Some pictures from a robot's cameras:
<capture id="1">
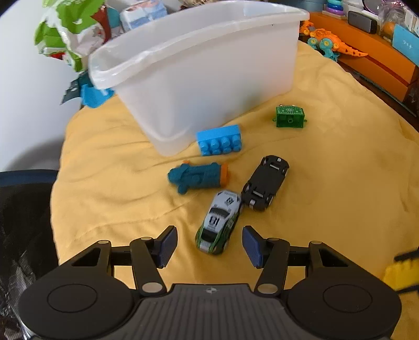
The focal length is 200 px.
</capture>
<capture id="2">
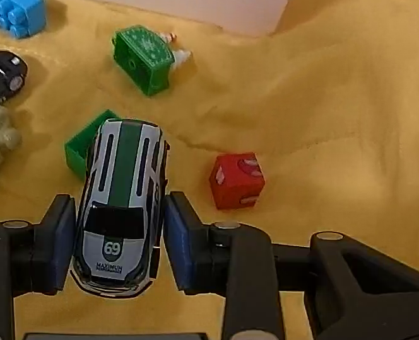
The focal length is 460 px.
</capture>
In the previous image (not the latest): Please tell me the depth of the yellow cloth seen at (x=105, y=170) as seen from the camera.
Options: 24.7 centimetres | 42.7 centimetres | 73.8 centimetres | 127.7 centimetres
24.7 centimetres
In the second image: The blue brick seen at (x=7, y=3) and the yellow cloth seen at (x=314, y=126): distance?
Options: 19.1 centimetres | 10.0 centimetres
19.1 centimetres
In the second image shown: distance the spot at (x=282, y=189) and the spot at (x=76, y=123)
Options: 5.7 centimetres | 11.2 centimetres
11.2 centimetres
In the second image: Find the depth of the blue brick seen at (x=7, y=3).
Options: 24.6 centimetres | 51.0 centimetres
24.6 centimetres
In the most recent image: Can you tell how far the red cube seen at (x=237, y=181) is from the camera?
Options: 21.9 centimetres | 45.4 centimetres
21.9 centimetres
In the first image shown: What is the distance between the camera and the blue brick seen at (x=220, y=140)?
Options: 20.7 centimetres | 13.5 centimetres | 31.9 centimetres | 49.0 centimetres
20.7 centimetres
